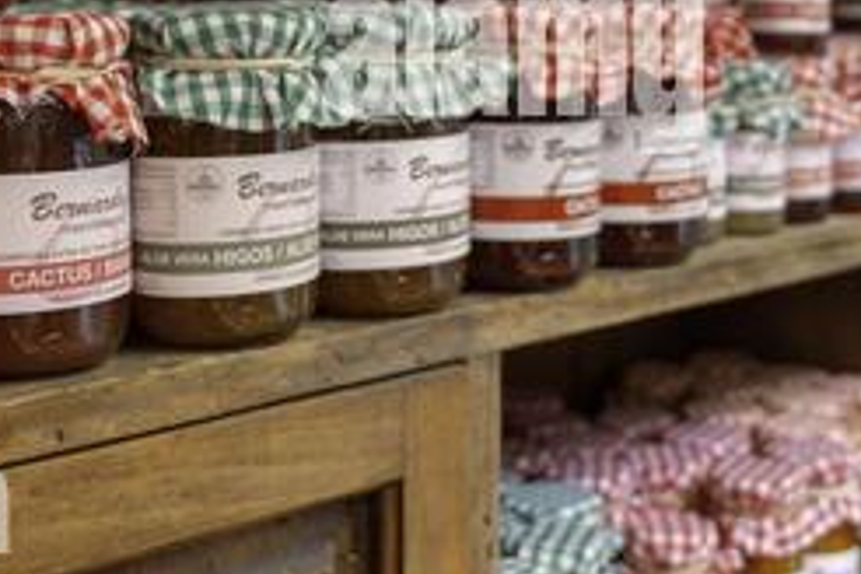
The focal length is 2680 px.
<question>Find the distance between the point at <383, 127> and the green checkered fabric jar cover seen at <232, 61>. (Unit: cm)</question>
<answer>about 7.9 centimeters</answer>
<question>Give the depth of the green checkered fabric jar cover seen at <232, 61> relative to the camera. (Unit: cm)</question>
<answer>about 90.7 centimeters</answer>
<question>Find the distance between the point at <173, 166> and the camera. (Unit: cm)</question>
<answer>about 90.5 centimeters</answer>
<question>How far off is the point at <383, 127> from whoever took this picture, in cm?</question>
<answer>about 96.5 centimeters</answer>
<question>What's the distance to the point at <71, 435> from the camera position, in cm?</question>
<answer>about 86.4 centimeters</answer>
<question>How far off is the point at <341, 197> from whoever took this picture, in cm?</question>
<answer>about 96.3 centimeters</answer>
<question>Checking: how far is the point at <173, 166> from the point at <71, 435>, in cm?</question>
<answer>about 9.9 centimeters</answer>
